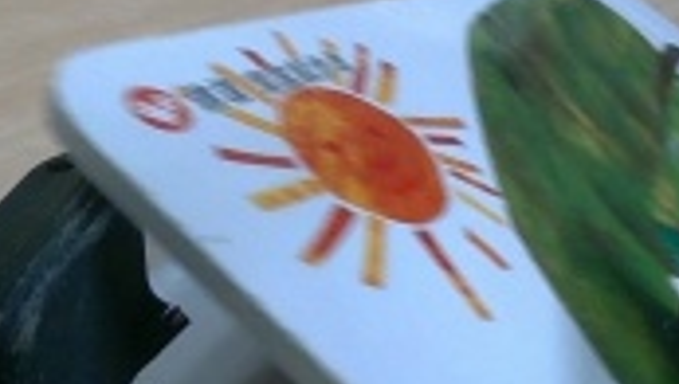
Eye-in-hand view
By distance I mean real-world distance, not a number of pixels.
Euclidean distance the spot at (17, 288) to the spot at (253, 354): 78 millimeters.
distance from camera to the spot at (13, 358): 67 millimeters.
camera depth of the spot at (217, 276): 79 millimeters.
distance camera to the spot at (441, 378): 81 millimeters.
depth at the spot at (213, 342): 141 millimeters.
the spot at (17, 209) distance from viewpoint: 81 millimeters.
